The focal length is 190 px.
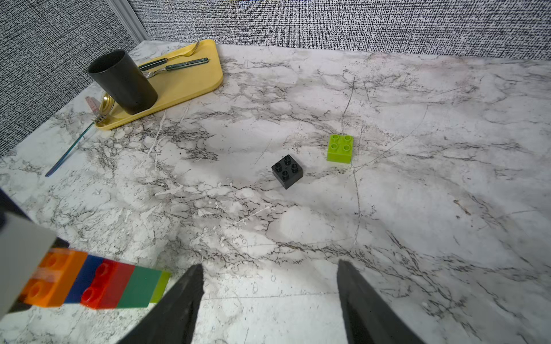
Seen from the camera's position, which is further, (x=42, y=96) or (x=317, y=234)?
(x=42, y=96)

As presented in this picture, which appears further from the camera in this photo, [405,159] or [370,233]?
[405,159]

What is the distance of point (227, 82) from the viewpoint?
44.0cm

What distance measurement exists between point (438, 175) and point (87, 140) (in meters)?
0.653

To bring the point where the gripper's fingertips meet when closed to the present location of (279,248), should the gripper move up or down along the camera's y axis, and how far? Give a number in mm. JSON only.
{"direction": "down", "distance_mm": 42}

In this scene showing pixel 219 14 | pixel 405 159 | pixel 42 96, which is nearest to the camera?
pixel 405 159

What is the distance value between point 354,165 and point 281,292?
179 mm

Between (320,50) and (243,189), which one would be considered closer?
(243,189)

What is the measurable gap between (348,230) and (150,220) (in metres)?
0.281

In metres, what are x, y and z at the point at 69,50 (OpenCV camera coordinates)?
(-0.596, -0.325, 0.574)

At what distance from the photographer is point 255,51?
0.487 m

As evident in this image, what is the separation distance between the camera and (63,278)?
13.9 cm

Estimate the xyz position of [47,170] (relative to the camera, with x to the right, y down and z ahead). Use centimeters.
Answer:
(-46.6, 0.8, 40.4)

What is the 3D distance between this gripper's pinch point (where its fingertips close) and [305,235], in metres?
0.151

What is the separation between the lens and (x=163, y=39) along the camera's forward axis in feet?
2.191

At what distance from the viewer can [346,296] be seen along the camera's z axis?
0.092 meters

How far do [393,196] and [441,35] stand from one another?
323 millimetres

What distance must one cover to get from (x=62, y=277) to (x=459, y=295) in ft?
1.094

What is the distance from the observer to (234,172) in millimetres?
307

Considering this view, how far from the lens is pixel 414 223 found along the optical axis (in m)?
0.220

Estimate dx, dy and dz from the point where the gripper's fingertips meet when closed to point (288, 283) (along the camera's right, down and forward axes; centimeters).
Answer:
(2.1, 7.0, 11.8)

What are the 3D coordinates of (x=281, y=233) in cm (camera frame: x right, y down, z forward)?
(1.6, 7.9, 24.3)

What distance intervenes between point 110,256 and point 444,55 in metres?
0.648

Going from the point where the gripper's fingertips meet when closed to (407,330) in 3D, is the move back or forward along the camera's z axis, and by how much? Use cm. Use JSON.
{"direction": "back", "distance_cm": 3.6}

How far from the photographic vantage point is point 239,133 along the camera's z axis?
350mm

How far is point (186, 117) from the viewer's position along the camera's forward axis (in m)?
0.404

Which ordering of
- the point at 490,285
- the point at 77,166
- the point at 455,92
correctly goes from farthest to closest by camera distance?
the point at 77,166
the point at 455,92
the point at 490,285
